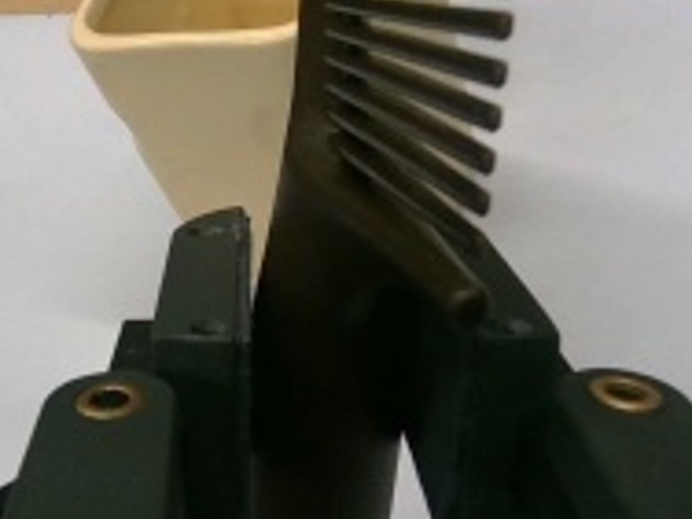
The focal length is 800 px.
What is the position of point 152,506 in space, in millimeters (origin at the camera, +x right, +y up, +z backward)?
(-15, -19, -61)

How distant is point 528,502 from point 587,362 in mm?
158

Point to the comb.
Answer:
(384, 90)

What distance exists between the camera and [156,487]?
2.48 inches

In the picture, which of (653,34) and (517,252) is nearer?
(517,252)

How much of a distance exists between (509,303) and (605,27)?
26.7 centimetres

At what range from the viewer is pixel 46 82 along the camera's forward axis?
403mm

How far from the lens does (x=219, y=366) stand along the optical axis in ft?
0.262

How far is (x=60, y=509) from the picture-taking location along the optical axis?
2.35 inches

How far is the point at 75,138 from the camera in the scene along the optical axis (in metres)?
0.367

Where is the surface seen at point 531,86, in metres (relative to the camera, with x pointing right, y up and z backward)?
(0.068, 0.064, -0.310)

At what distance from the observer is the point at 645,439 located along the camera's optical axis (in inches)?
2.81

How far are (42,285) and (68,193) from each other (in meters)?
0.051

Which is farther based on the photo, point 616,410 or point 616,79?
point 616,79

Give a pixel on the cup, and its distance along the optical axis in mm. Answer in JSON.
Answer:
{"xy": [196, 57], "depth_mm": 186}

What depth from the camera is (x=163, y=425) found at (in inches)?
2.82

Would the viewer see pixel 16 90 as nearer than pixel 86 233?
No

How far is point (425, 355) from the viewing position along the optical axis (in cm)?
8.8

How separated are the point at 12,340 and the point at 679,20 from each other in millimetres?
277
